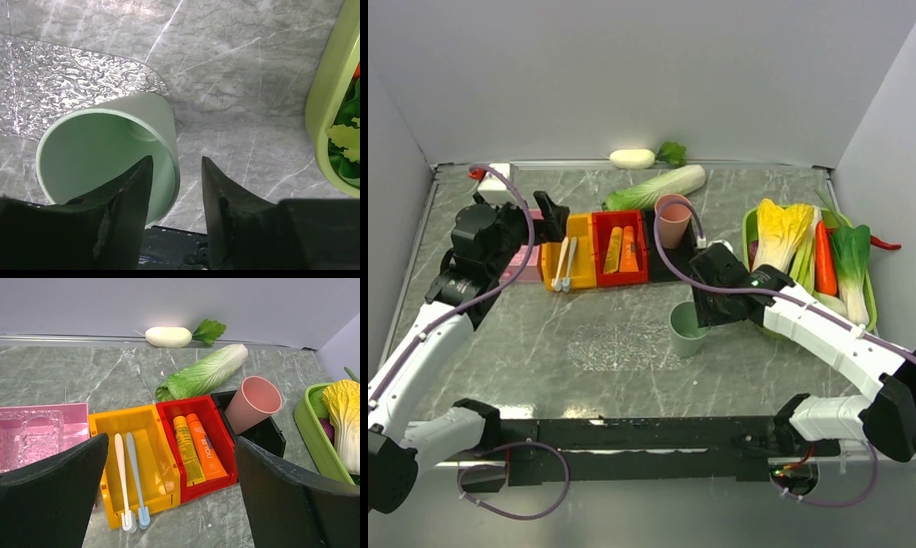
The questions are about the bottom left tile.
Q1. the depth at the black bin at (270,438), in centimeters? A rough figure will do.
A1. 48 cm

Q2. Of the bins at (172,441) and point (9,300), which lies nearer to the camera?
A2. The bins at (172,441)

Q3. Which of the two, point (291,461) or the yellow bin at (151,463), is further from the camera?
A3. Point (291,461)

Q4. Along the viewing direction, how far away is the pink bin at (33,435), in centimeters? A rough figure will do.
A4. 40 cm

Q5. For this image, determine the depth of point (81,534). Give it in centimeters. A rough figure will do.
A5. 11 cm

Q6. What distance separates point (348,335) from the bins at (172,441), in centimeters? A rough figure will do.
A6. 75 cm

